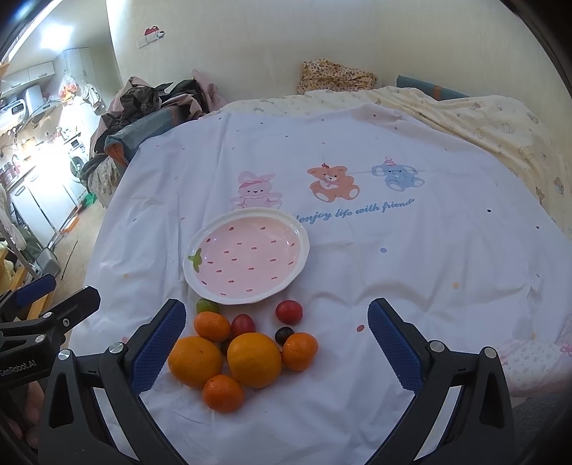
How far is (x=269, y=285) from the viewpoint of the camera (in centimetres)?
30.6

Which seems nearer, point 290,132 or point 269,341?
point 269,341

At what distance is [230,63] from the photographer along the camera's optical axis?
3.941 feet

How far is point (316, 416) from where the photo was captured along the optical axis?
0.522ft

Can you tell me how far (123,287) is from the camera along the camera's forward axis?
0.298 metres

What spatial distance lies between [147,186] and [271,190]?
0.331 metres

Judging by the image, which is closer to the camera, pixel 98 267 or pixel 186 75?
pixel 98 267

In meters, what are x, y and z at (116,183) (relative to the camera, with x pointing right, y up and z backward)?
(-0.670, 0.227, -0.715)

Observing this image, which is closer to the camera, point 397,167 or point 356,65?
point 397,167

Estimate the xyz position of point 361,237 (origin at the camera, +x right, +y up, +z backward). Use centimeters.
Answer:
(13.6, 0.1, -33.8)

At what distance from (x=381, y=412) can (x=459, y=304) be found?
18.0 centimetres

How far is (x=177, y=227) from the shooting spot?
41.1cm

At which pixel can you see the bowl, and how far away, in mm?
(302,246), 329 mm

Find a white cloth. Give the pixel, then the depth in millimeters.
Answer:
[393,272], 281 millimeters

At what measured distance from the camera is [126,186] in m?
0.468

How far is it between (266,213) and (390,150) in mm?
419

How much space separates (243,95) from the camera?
1394 millimetres

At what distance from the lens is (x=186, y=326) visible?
10.48 inches

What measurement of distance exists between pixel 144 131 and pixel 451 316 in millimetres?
866
